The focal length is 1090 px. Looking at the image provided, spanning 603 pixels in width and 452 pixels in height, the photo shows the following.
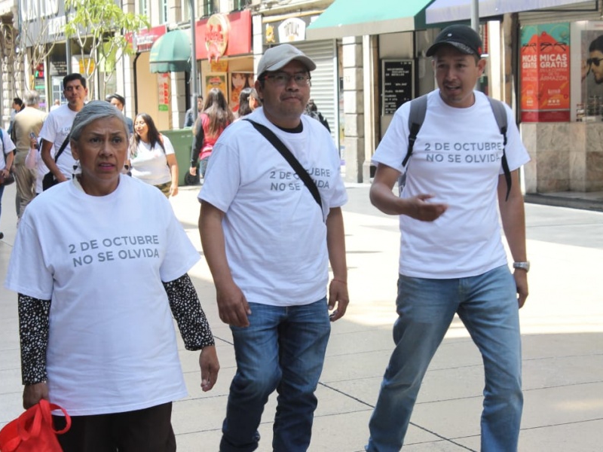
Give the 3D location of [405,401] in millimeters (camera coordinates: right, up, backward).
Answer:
(411, -694, -4335)

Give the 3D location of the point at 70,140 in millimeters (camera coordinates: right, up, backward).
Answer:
(-763, 283, -3618)

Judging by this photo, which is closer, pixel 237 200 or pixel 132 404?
pixel 132 404

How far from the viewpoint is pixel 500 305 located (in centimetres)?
426

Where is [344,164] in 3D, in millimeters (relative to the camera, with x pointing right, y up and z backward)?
(914, 1295, -23059)

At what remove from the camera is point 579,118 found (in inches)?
673

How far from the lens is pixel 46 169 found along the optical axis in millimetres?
10180

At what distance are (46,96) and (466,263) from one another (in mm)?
47094

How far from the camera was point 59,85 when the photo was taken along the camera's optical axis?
48.3 m

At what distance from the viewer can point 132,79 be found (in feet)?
122

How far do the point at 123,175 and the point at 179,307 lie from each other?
48cm

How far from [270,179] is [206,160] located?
380 inches

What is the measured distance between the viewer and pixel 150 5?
115 ft

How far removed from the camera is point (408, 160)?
14.3 feet

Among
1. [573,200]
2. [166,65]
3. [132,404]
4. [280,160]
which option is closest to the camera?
[132,404]

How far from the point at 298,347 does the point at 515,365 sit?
0.84 m

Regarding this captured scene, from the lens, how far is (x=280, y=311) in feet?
13.8

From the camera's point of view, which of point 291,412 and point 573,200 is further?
point 573,200

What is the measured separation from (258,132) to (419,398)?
224 cm

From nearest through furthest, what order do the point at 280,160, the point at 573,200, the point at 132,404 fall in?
the point at 132,404 < the point at 280,160 < the point at 573,200

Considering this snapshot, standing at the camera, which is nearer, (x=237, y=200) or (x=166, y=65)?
(x=237, y=200)

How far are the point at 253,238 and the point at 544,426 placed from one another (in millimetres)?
1972

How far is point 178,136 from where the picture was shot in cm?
2213
